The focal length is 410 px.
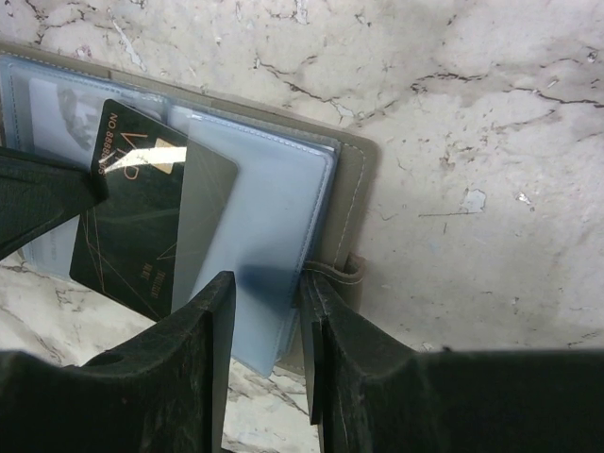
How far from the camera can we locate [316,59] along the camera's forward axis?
0.414 feet

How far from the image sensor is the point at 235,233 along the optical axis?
14.7 cm

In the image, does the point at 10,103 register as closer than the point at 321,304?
No

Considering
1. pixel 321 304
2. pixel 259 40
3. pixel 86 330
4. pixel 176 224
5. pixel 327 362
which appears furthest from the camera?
pixel 86 330

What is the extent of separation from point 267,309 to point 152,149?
73mm

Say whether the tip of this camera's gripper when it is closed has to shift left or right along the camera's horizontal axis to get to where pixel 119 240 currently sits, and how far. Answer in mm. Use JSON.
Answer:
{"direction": "left", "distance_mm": 63}

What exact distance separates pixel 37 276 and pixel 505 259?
8.82 inches

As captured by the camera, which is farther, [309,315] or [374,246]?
[374,246]

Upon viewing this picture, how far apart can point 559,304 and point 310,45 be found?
0.113m

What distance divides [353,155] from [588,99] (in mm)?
64

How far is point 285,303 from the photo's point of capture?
5.98 inches

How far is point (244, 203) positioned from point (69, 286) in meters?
0.127

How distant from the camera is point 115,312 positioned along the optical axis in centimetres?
20.4

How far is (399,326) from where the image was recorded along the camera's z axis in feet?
0.505

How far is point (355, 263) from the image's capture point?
0.488 ft

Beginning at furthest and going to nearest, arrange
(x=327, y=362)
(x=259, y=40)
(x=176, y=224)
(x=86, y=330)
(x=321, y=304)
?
(x=86, y=330)
(x=176, y=224)
(x=259, y=40)
(x=321, y=304)
(x=327, y=362)

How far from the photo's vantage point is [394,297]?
15.0cm

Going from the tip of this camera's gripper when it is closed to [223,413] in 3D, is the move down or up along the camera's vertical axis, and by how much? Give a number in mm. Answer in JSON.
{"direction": "down", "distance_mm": 34}

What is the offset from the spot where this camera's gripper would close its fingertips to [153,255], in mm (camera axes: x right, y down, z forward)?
(-48, -8, 14)

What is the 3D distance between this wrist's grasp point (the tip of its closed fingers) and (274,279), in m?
0.002

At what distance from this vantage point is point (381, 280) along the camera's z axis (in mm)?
149

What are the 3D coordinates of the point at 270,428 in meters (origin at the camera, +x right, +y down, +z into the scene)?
(-0.016, 0.100, 0.201)

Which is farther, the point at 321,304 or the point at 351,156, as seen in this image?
the point at 351,156

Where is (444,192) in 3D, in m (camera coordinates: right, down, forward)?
(0.045, -0.011, 0.130)

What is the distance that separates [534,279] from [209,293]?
0.333ft

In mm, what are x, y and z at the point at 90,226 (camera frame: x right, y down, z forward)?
(-89, 0, 167)

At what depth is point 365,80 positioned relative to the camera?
12.4cm
